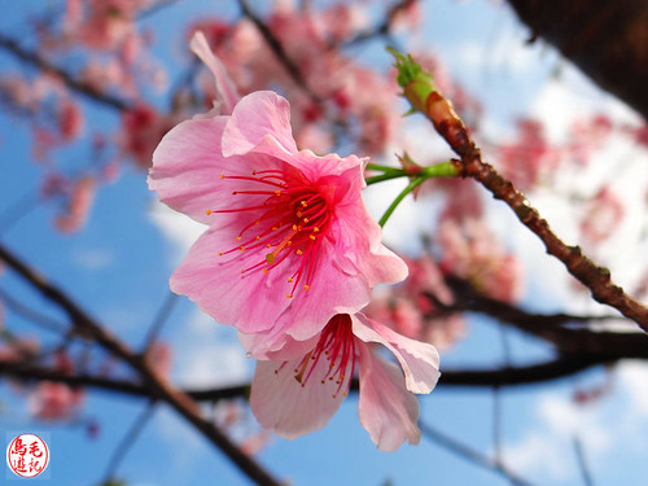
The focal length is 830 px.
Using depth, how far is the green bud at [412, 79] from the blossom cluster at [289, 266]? Looks like 0.025 meters.
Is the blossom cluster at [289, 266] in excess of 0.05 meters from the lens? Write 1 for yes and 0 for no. 1
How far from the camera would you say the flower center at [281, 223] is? It's roughly 0.099 meters from the lens.
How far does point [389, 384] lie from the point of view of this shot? The depth is 0.096 meters.
